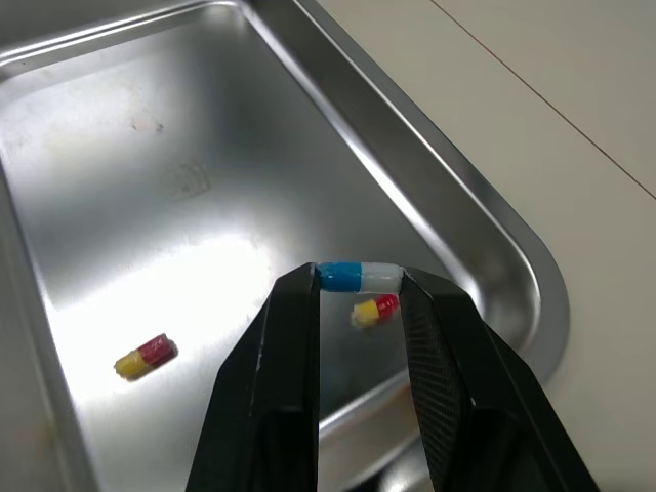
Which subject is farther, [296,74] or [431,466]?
[296,74]

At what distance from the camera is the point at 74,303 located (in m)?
0.165

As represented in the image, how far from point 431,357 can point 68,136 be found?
22.0 cm

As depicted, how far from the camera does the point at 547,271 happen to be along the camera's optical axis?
0.514ft

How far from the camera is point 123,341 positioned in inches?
6.27

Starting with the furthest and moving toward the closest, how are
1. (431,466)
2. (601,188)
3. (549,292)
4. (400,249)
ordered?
(601,188) → (400,249) → (549,292) → (431,466)

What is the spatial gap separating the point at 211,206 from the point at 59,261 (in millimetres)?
69

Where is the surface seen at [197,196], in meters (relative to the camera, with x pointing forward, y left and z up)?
(0.194, 0.064, 0.025)

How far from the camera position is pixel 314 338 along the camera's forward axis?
0.227ft

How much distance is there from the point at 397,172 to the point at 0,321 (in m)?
0.179

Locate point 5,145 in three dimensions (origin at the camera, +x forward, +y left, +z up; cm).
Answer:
(20.2, 16.5, 5.2)

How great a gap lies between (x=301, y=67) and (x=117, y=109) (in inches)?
4.22

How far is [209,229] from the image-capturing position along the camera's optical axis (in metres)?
0.186

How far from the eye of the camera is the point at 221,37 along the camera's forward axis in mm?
250

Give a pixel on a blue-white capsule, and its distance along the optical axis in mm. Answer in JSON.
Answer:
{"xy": [360, 275], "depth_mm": 97}

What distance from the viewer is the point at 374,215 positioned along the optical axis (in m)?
0.194

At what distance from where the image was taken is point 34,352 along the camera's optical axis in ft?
0.485

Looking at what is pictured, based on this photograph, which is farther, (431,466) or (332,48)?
(332,48)
